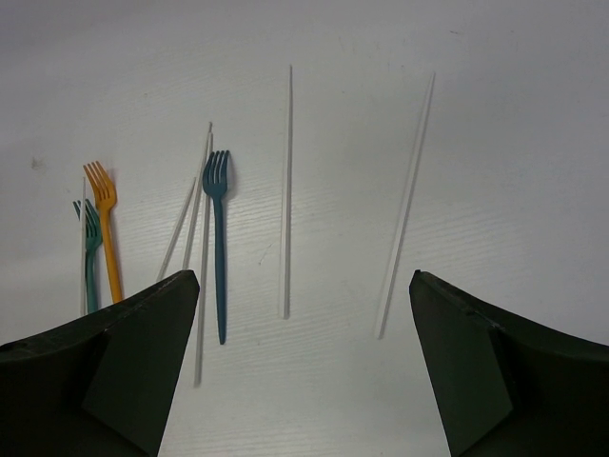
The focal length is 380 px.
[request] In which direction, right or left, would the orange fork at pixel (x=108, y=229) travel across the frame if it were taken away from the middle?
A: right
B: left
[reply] B
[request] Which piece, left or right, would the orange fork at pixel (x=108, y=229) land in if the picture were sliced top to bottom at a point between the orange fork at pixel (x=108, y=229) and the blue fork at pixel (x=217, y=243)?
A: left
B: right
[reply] A
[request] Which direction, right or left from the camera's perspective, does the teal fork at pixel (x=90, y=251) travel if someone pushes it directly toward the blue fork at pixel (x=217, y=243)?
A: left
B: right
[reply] B
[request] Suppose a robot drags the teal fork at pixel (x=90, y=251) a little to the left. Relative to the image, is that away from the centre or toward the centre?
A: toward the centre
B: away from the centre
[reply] B
